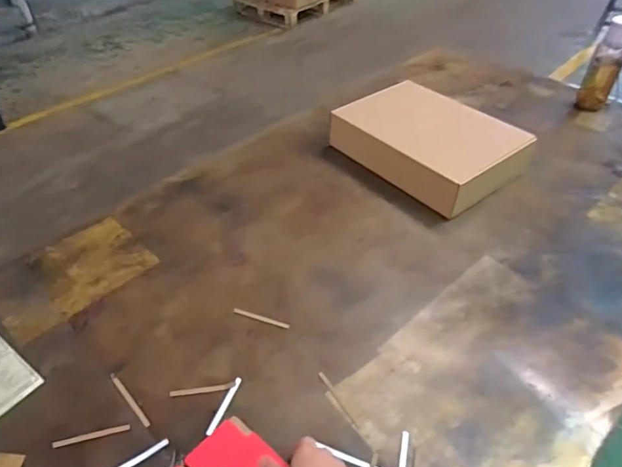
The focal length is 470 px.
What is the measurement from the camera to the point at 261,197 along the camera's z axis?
0.910 meters

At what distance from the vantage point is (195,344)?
2.270 feet

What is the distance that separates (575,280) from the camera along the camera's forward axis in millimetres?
806

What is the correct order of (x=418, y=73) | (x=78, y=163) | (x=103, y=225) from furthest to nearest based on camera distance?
1. (x=78, y=163)
2. (x=418, y=73)
3. (x=103, y=225)

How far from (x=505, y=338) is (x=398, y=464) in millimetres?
258

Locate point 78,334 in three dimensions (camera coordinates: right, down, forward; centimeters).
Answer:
(-36.1, 15.7, 70.7)

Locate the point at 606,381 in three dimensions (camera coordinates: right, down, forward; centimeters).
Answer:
(40.4, 20.4, 64.6)

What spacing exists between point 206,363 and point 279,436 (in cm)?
15.4

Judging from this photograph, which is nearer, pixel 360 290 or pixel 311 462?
pixel 311 462

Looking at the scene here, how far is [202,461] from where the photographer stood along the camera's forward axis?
1.825 ft

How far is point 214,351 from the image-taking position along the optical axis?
0.687 m

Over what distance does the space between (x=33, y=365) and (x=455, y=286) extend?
67.2 cm

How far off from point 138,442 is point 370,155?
0.703m

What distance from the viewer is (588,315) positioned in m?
0.755

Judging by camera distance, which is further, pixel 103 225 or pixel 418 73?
pixel 418 73

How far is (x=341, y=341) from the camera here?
2.319 feet

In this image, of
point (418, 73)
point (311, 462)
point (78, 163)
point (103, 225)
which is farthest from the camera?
point (78, 163)

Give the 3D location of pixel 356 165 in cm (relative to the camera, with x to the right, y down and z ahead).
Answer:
(9.9, -14.8, 104.2)

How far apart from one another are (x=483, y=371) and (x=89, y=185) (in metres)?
1.729

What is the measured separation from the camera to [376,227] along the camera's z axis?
0.883m

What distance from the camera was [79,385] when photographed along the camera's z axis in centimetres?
64.1

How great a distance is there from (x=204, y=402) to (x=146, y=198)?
1.514 ft
